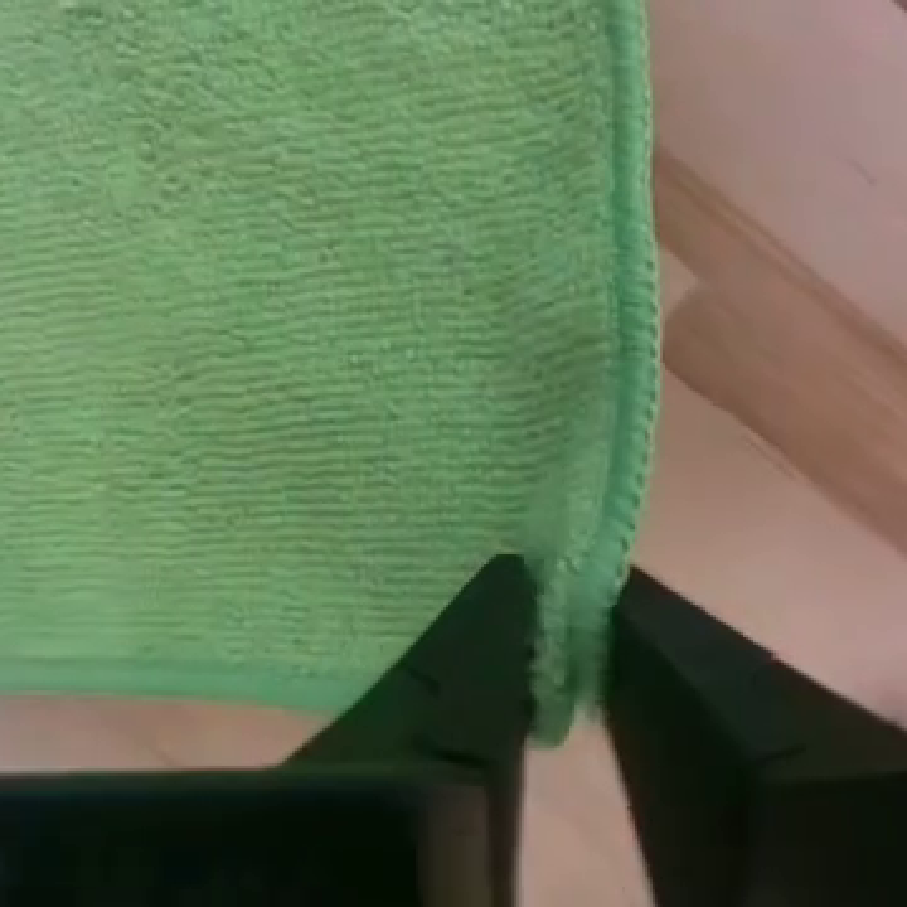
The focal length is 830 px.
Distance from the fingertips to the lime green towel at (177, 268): 0.082 m.
